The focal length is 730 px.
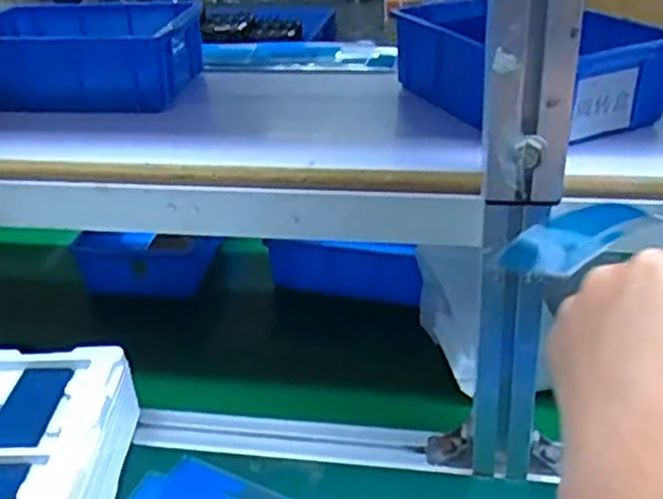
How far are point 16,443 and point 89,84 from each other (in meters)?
0.29

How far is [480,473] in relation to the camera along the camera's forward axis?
556 mm

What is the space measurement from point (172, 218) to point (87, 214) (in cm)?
6.9

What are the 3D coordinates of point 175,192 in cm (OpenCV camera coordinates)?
(-11.1, -4.0, 51.8)

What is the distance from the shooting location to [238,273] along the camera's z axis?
0.78 metres

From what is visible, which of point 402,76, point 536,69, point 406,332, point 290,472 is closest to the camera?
point 536,69

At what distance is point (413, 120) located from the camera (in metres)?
0.61

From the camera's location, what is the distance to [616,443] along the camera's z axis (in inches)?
9.91

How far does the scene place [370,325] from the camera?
766 mm

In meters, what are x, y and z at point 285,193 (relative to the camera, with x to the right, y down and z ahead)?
(-0.032, -0.038, 0.503)

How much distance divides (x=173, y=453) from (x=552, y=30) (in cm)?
42.4

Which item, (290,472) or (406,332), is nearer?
(290,472)

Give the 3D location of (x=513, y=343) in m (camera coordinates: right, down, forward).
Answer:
(0.123, 0.063, 0.499)

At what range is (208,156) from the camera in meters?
0.66

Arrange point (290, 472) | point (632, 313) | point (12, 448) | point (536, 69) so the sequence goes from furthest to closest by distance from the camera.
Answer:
1. point (290, 472)
2. point (12, 448)
3. point (536, 69)
4. point (632, 313)

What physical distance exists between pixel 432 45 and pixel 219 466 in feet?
1.21

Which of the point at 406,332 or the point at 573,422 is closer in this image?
the point at 573,422

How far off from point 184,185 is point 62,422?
7.78 inches

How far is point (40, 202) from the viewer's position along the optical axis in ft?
1.78

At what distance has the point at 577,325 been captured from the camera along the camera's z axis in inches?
11.63

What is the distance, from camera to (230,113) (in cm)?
66.6
